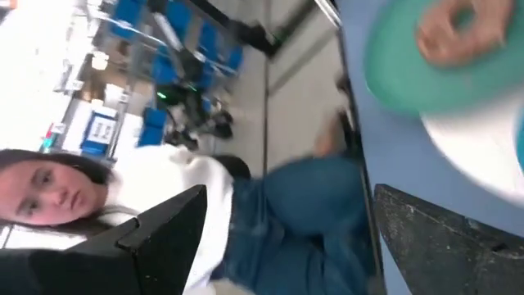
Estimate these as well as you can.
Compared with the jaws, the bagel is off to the right.
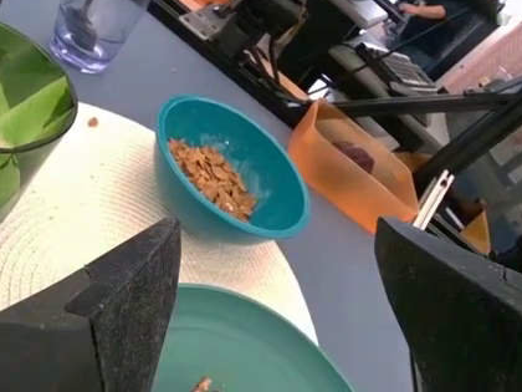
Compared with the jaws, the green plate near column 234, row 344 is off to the left.
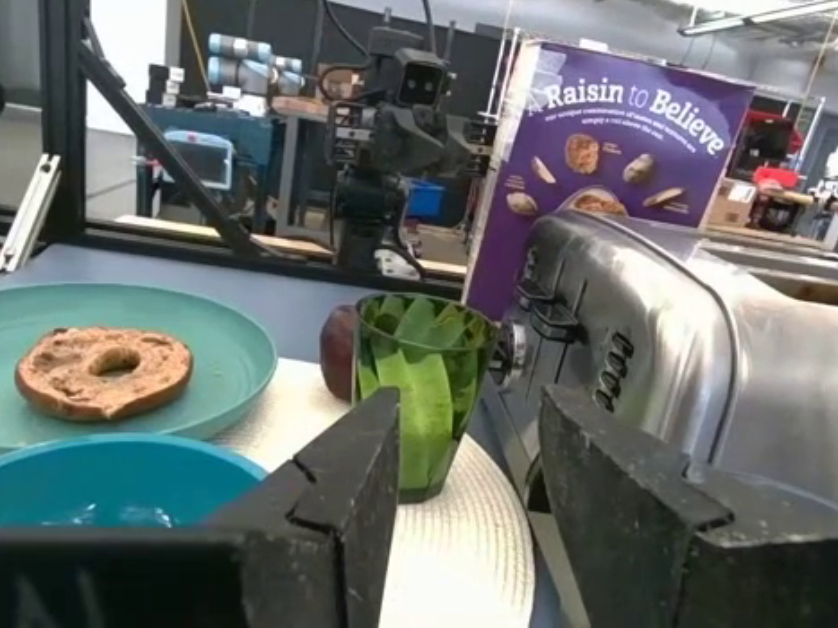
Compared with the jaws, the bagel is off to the left.
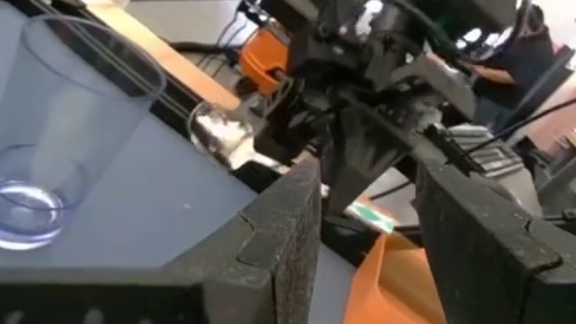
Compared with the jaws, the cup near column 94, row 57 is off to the left.
